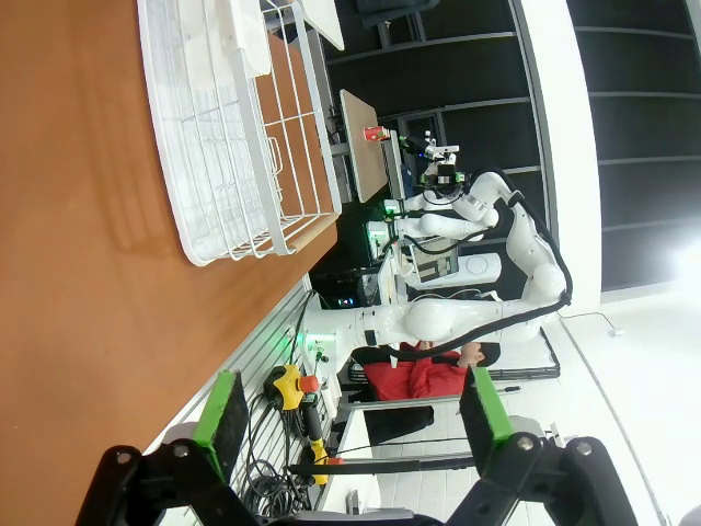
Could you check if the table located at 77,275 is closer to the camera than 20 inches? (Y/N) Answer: Y
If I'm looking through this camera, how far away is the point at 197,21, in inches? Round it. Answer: About 15 inches.
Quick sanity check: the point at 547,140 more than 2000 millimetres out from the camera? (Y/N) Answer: Y
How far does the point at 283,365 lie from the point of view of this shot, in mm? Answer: I'd estimate 853 millimetres.
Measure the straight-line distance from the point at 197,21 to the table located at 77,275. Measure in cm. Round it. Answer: Roughly 31 centimetres in a straight line.
